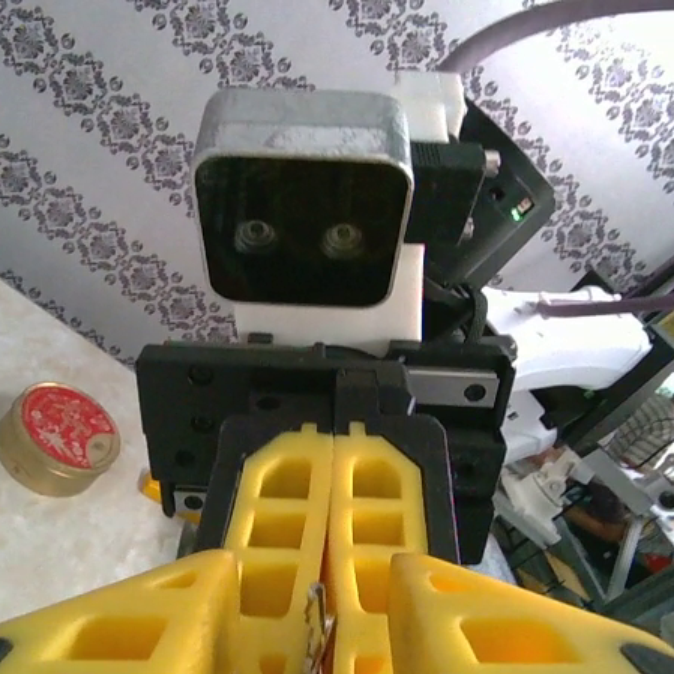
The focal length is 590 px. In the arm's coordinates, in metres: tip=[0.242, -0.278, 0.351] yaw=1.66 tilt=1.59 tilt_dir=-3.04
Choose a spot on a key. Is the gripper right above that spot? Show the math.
Key: pixel (317, 649)
Spot straight below the gripper: below the image
Error right in the image ≈ 0.013 m
Error up in the image ≈ 0.003 m
Image right, in the arm's axes = (cos(yaw), sin(yaw)) = (cos(1.66), sin(1.66)) = (-0.089, 0.996)
Image up, in the arm's axes = (-sin(yaw), cos(yaw)) = (-0.996, -0.089)
Move = error right × image right + error up × image up = 0.013 × (-0.089, 0.996) + 0.003 × (-0.996, -0.089) = (-0.004, 0.013) m
Target = tip + move = (0.242, -0.278) + (-0.004, 0.013) = (0.238, -0.265) m
Length of the move = √((-0.004)² + 0.013²) = 0.014 m
Lined up (within 0.02 m)? 0.014 < 0.02, so yes
